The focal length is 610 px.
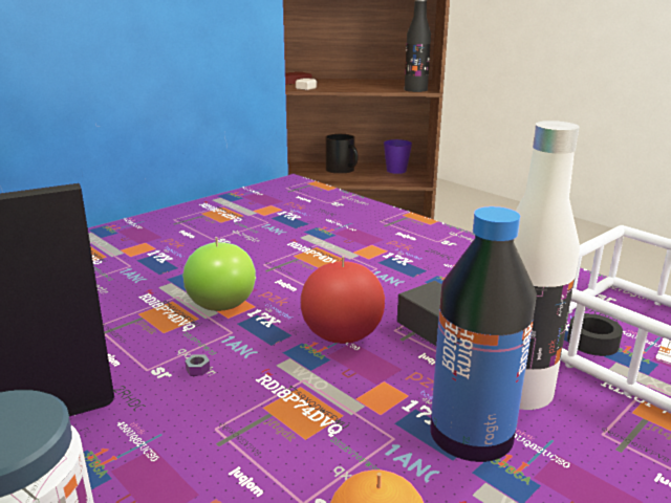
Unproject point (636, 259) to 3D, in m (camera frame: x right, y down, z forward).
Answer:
(1.192, 0.031, 2.429)

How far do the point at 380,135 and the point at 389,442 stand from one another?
4.712ft

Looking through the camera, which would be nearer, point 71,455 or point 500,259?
point 71,455

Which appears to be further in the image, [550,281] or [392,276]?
[392,276]

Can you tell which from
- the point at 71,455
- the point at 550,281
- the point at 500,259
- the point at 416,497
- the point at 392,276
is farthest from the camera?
the point at 392,276

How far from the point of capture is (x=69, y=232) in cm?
41.8

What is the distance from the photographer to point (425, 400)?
0.522 m

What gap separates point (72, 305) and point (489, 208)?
306 mm

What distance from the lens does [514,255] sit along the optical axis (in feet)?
1.347

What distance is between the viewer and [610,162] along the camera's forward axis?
266.2 centimetres

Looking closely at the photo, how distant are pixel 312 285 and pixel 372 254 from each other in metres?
0.234

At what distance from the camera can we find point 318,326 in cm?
57.4

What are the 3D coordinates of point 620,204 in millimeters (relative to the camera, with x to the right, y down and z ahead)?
(1243, -204, 2681)

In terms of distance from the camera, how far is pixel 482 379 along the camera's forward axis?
426 mm

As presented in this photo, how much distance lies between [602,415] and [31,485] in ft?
1.392

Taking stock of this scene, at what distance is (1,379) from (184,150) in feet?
1.939

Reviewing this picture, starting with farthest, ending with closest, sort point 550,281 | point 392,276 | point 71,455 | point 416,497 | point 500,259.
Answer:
point 392,276
point 550,281
point 500,259
point 416,497
point 71,455

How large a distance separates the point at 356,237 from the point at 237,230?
6.74 inches

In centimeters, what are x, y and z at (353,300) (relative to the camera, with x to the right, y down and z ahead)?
(1.7, 4.5, 56.1)

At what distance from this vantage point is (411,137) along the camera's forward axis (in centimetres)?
181.9

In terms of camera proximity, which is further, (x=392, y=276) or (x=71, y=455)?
(x=392, y=276)

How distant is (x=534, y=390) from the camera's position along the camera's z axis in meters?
0.504

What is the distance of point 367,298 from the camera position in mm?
568
